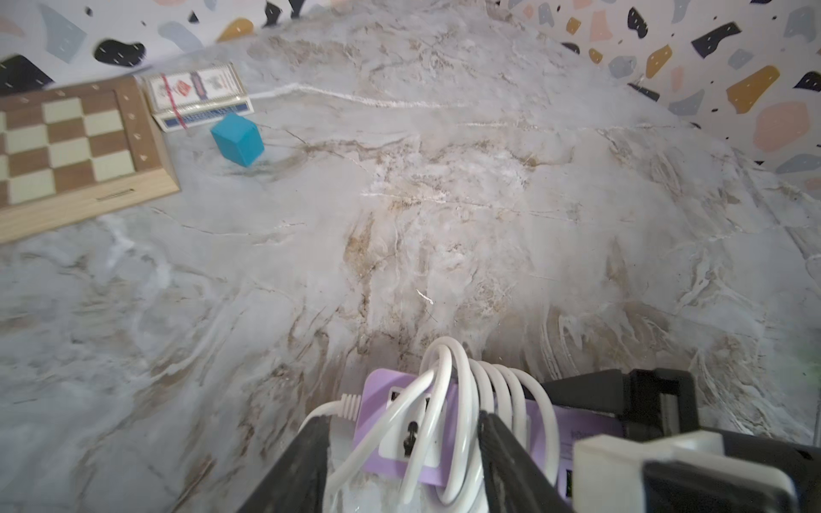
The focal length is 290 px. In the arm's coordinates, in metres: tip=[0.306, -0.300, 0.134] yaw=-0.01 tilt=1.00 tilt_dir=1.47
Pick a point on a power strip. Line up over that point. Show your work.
Power strip: at (580, 424)
Going straight down, the gripper lands at: (390, 435)
Gap right in the image: about 0.103 m
Gap up in the image: about 0.005 m
Image right, in the arm's axes = (cos(yaw), sin(yaw)) = (cos(-0.01), sin(-0.01)) = (1.000, -0.010)
Image up, in the arm's axes = (-sin(yaw), cos(yaw)) = (0.010, 1.000)
Move = gap right * image right + gap up * image up = 0.103 * (1.000, -0.010) + 0.005 * (0.010, 1.000) = (0.103, 0.004) m
Goal = tip + move = (0.306, -0.300) + (0.103, 0.004) = (0.409, -0.296) m
Distance to move = sqrt(0.103^2 + 0.004^2) = 0.103 m
Lined up already (within 0.02 m)? 0.103 >= 0.02, so no
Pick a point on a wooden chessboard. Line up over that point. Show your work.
Wooden chessboard: at (84, 155)
Going straight down, the gripper lands at: (390, 435)
Gap right in the image: about -0.248 m
Gap up in the image: about 0.184 m
Image right, in the arm's axes = (cos(yaw), sin(yaw)) = (cos(-0.01), sin(-0.01)) = (1.000, -0.010)
Image up, in the arm's axes = (-sin(yaw), cos(yaw)) = (0.010, 1.000)
Move = gap right * image right + gap up * image up = -0.248 * (1.000, -0.010) + 0.184 * (0.010, 1.000) = (-0.246, 0.186) m
Goal = tip + move = (0.306, -0.300) + (-0.246, 0.186) = (0.060, -0.114) m
Distance to move = sqrt((-0.246)^2 + 0.186^2) = 0.308 m
Lined up already (within 0.02 m)? 0.308 >= 0.02, so no
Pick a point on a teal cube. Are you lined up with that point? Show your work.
Teal cube: at (235, 132)
Going straight down, the gripper lands at: (390, 435)
Gap right in the image: about -0.146 m
Gap up in the image: about 0.229 m
Image right, in the arm's axes = (cos(yaw), sin(yaw)) = (cos(-0.01), sin(-0.01)) = (1.000, -0.010)
Image up, in the arm's axes = (-sin(yaw), cos(yaw)) = (0.010, 1.000)
Move = gap right * image right + gap up * image up = -0.146 * (1.000, -0.010) + 0.229 * (0.010, 1.000) = (-0.144, 0.230) m
Goal = tip + move = (0.306, -0.300) + (-0.144, 0.230) = (0.162, -0.070) m
Distance to move = sqrt((-0.144)^2 + 0.230^2) = 0.271 m
Lined up (within 0.02 m)? 0.271 >= 0.02, so no
